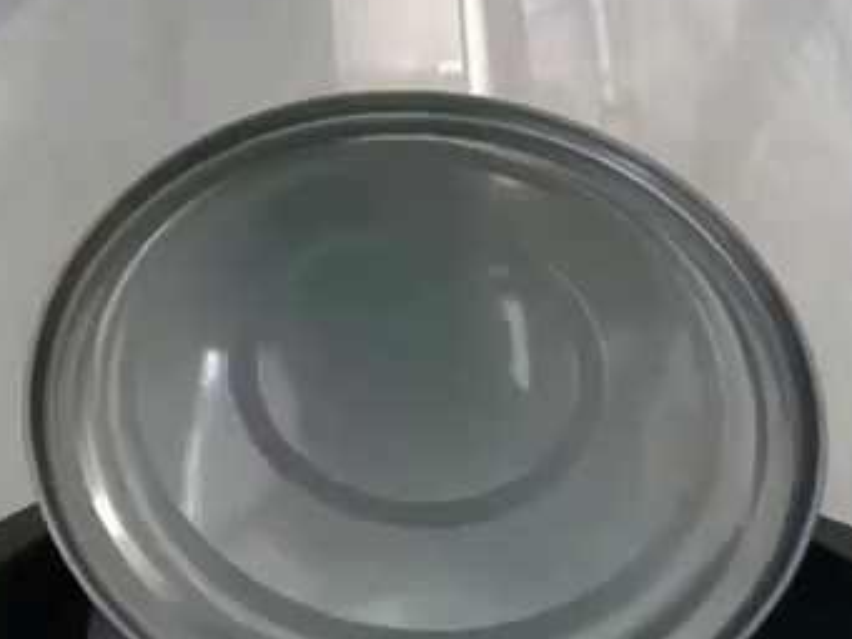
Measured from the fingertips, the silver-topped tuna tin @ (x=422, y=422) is 2.1 centimetres away.
